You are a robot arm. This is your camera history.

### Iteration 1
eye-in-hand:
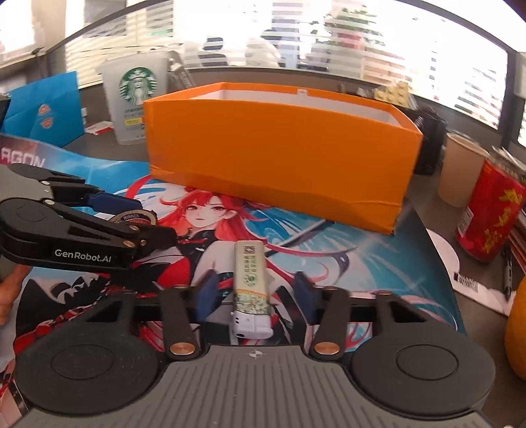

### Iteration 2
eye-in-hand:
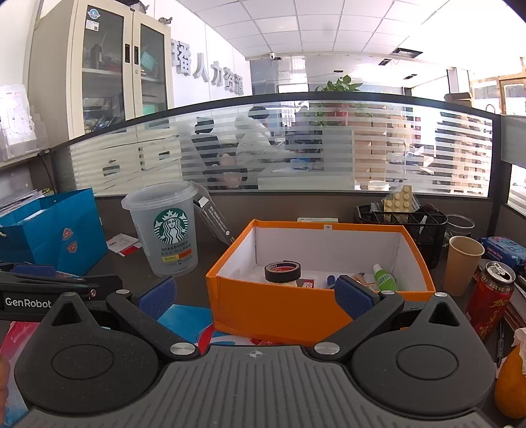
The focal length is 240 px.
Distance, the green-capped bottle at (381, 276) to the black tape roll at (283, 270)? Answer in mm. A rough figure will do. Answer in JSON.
{"estimate_mm": 185}
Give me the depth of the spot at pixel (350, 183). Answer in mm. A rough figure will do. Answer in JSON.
{"estimate_mm": 518}
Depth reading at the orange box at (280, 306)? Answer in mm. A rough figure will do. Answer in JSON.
{"estimate_mm": 281}
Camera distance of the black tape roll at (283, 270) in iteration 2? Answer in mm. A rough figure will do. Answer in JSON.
{"estimate_mm": 360}
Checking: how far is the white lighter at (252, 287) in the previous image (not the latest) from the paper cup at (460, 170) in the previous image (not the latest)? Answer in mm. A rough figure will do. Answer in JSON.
{"estimate_mm": 327}
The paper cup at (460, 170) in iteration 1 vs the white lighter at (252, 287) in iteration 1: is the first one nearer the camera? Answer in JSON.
{"estimate": false}
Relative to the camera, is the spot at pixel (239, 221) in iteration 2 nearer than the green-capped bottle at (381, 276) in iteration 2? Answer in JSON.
{"estimate": false}
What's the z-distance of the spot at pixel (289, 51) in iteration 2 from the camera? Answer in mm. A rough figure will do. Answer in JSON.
{"estimate_mm": 3944}
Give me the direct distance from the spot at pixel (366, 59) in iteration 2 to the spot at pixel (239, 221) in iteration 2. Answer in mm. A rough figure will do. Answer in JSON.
{"estimate_mm": 5348}
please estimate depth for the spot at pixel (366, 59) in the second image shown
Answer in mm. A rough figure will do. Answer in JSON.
{"estimate_mm": 3990}
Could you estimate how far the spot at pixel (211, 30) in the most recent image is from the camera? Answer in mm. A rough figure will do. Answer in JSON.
{"estimate_mm": 2719}
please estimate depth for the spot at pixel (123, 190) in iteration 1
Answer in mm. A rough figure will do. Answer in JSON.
{"estimate_mm": 281}
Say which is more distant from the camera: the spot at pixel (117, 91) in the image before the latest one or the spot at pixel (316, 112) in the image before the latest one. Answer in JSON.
{"estimate": "spot at pixel (117, 91) in the image before the latest one"}
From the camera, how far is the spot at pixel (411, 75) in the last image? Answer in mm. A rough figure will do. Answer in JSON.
{"estimate_mm": 3895}
